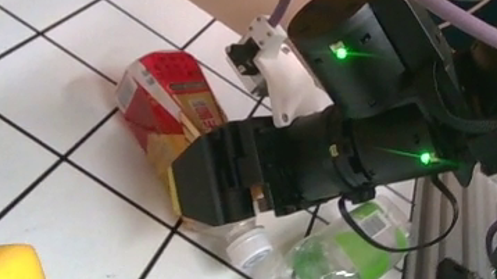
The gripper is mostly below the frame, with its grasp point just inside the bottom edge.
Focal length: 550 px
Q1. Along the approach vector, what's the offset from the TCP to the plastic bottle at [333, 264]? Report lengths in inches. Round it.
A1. The plastic bottle at [333, 264] lies ahead of the gripper tips, along the gripper axis, by 9 inches.

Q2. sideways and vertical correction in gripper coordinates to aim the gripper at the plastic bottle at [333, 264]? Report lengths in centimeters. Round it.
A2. The in-plane displacement from the gripper axis to the plastic bottle at [333, 264] amounts to 2 centimeters right and 23 centimeters down.

